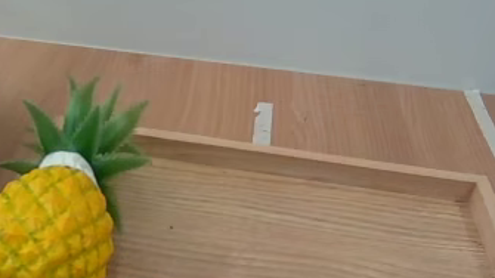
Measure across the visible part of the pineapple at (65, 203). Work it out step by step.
Physical size ≈ 5.0 cm
Edges: (9, 183), (117, 222)
Size in the image = sqrt((117 - 9)^2 + (222 - 183)^2) = 115 px
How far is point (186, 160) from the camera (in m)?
0.352
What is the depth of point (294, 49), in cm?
46.8
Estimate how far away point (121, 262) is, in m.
0.284
